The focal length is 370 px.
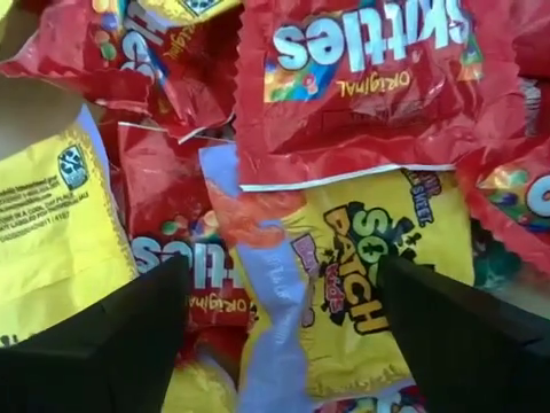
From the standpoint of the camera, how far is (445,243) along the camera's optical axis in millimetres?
100

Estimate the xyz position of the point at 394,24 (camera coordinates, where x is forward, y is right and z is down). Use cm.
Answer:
(9.0, 2.8, -4.3)

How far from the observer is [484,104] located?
0.318ft

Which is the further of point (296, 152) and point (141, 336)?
point (296, 152)

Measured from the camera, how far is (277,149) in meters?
0.093

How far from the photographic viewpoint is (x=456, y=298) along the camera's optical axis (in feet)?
0.259

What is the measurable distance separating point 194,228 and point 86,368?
2.13 inches

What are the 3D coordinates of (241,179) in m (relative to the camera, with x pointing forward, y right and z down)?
(0.093, -0.009, -0.007)

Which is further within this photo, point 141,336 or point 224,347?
point 224,347

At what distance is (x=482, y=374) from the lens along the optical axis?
0.220ft

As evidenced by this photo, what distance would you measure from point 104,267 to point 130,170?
0.028 metres

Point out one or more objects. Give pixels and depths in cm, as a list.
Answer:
- yellow packet (356, 275): 9.8 cm

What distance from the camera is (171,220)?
0.104m

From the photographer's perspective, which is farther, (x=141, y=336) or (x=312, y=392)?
(x=312, y=392)

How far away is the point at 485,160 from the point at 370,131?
0.095 ft

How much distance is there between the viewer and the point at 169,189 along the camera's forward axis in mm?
103

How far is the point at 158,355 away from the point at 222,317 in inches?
0.91

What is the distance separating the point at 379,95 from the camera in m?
0.093
